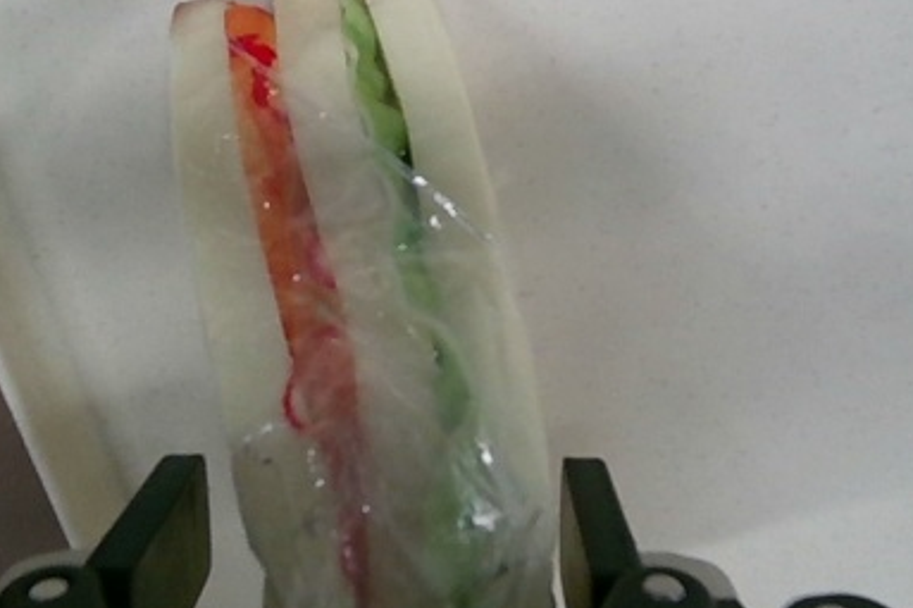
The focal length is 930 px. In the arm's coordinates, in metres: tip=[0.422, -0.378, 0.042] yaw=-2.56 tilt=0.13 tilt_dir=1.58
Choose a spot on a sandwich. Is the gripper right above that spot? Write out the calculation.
Sandwich: pixel (356, 401)
Going straight down, the gripper lands at: (388, 494)
Offset right in the picture ~ -0.001 m
Offset up in the picture ~ 0.027 m
Picture right, in the arm's axes = (cos(yaw), sin(yaw)) = (cos(-2.56), sin(-2.56)) = (-0.836, -0.549)
Picture up, in the arm's axes = (-sin(yaw), cos(yaw)) = (0.549, -0.836)
Move = offset right * picture right + offset up * picture up = -0.001 * (-0.836, -0.549) + 0.027 * (0.549, -0.836) = (0.016, -0.022) m
New position = tip + move = (0.422, -0.378) + (0.016, -0.022) = (0.438, -0.400) m
Length of the move = sqrt(0.016**2 + (-0.022)**2) = 0.027 m
Lined up (within 0.02 m)? 0.027 >= 0.02, so no
